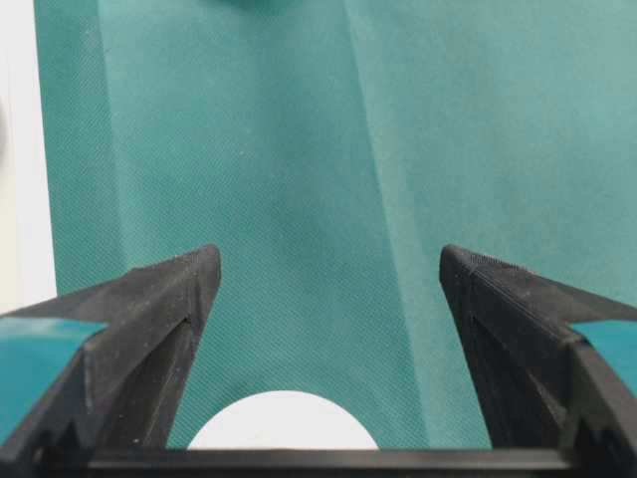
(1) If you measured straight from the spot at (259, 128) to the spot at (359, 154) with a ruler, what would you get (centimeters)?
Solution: Approx. 4.4 cm.
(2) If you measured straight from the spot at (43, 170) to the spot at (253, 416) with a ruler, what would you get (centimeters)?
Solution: Approx. 11.2 cm.
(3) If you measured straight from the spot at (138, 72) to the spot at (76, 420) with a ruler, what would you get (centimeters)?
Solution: Approx. 21.5 cm.
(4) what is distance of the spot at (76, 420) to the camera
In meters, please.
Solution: Approx. 0.090 m.
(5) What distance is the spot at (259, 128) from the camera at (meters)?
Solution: Approx. 0.269 m.
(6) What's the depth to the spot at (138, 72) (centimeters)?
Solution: Approx. 27.7 cm.
